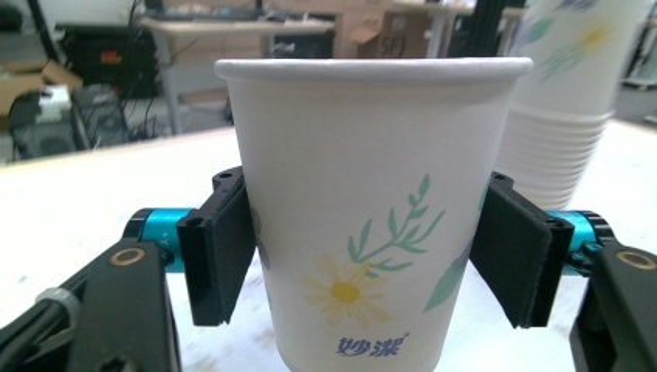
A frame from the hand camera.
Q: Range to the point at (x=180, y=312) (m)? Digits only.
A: 0.184
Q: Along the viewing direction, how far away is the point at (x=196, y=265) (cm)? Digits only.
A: 7.5
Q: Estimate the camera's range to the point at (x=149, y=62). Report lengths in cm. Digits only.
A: 220.7
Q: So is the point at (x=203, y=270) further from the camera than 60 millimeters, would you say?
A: yes
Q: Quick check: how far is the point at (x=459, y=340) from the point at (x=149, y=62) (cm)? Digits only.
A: 254.5
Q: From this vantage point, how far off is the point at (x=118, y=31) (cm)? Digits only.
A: 211.9
